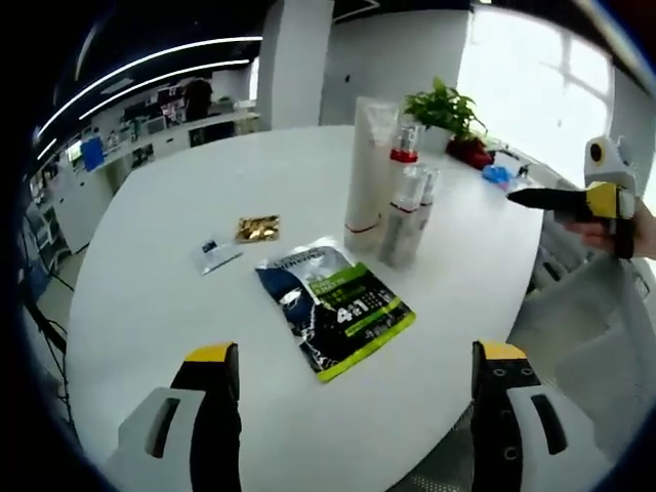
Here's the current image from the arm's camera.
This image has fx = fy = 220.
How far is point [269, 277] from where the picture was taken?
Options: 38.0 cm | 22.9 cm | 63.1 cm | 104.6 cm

22.9 cm

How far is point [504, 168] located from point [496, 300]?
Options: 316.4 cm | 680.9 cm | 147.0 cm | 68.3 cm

68.3 cm

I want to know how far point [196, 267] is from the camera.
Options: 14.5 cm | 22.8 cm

22.8 cm

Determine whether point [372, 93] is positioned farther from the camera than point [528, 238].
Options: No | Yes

Yes

